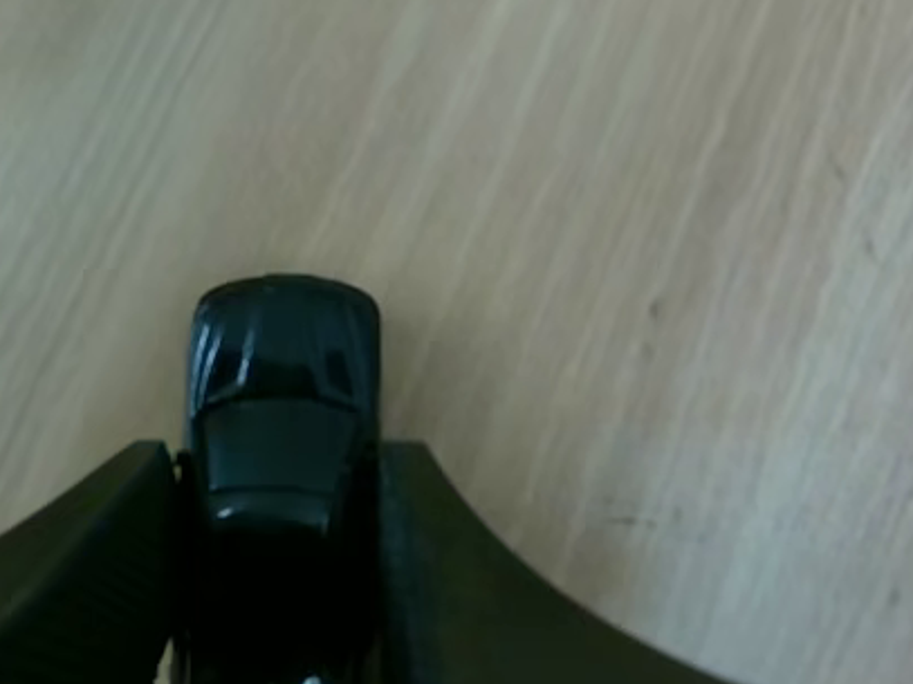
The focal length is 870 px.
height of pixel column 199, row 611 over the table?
23 mm
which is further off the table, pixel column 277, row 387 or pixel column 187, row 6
pixel column 277, row 387
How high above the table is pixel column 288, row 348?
22 mm
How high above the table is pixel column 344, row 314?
20 mm
